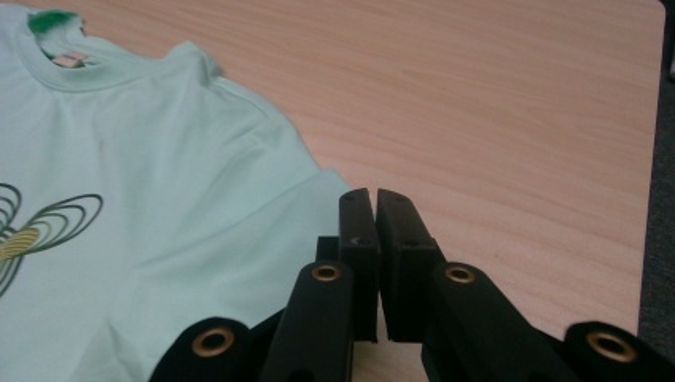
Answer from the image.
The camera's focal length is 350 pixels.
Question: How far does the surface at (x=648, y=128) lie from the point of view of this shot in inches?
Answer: 6.9

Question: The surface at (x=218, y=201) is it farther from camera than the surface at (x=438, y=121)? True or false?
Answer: false

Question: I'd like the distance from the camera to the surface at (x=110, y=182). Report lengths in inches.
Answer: 6.4

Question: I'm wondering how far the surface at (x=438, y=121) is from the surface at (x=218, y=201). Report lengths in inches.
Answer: 4.6

